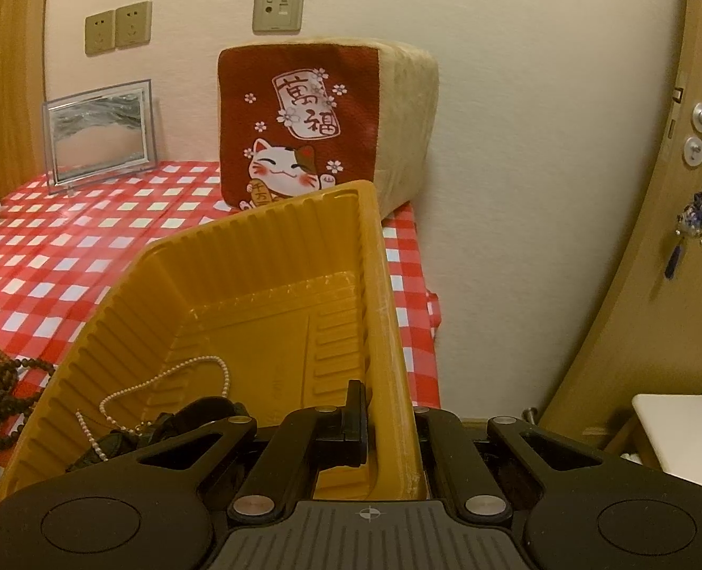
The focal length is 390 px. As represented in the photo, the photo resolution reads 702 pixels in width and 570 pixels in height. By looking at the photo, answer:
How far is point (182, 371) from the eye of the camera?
0.239 m

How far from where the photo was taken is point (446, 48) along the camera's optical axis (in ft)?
1.847

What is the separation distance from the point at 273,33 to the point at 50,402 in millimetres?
640

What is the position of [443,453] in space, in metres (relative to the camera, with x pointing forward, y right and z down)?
(0.074, 0.019, 0.035)

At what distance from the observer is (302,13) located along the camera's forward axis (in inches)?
21.51

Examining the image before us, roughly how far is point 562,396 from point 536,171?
0.516 metres

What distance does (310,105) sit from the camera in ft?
1.315

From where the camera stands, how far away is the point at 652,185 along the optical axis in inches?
20.76

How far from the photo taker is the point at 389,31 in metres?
0.557

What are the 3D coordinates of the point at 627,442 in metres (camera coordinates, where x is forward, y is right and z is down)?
(0.714, 0.653, 0.373)

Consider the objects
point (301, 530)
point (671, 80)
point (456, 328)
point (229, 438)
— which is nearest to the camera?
point (301, 530)

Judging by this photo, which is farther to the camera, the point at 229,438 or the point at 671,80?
the point at 671,80

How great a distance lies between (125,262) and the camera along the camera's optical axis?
39.5 cm

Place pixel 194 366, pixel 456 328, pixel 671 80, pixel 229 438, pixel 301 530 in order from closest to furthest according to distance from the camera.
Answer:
1. pixel 301 530
2. pixel 229 438
3. pixel 194 366
4. pixel 671 80
5. pixel 456 328

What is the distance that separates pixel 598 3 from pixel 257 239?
714 millimetres

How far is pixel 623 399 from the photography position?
0.753 m

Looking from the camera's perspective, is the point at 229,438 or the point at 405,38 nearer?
the point at 229,438

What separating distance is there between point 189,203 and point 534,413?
40.43 inches

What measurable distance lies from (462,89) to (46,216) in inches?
28.51

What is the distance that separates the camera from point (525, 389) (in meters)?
0.967

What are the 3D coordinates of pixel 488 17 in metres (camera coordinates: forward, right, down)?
(0.522, 0.222, -0.451)

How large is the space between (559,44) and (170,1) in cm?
69.9

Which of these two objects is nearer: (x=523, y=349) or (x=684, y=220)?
(x=684, y=220)
